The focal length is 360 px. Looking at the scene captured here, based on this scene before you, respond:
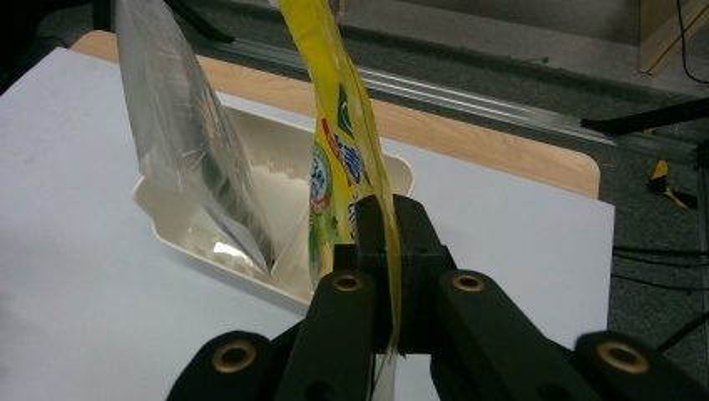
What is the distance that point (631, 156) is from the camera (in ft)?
3.664

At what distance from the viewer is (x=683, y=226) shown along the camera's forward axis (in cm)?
100.8

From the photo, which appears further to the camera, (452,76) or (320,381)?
(452,76)

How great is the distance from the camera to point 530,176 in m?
0.435

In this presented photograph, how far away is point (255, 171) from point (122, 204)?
158mm

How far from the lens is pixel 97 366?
1.120ft

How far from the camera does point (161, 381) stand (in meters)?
0.333

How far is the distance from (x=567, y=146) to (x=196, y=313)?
118.7cm

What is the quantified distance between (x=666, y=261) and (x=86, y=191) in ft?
4.242

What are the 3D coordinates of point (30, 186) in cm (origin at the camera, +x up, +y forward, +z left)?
(1.7, 43.9, 39.3)

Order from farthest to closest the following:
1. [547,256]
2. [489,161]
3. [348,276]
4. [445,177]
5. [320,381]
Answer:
[489,161]
[445,177]
[547,256]
[348,276]
[320,381]

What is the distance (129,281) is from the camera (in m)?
0.378

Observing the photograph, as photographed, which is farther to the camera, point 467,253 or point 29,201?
point 29,201

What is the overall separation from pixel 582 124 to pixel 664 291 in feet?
1.770

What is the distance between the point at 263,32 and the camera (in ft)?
4.853

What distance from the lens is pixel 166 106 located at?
0.563ft

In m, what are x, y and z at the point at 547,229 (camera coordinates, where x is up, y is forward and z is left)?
(-0.032, 0.382, -0.204)

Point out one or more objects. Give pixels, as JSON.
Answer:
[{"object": "yellow pouch", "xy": [341, 126]}]
